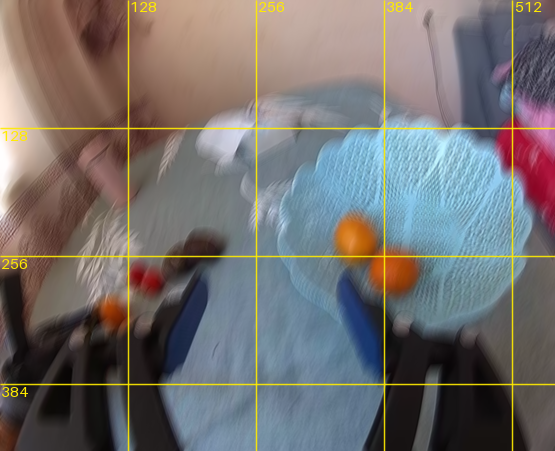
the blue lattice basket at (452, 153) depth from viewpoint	19.1 cm
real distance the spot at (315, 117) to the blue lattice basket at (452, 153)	30.0 cm
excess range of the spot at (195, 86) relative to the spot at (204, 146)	53.8 cm
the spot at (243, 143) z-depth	36.5 cm
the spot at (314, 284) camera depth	16.0 cm
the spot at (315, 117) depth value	43.7 cm
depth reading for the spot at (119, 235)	37.7 cm
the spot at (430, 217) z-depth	19.9 cm
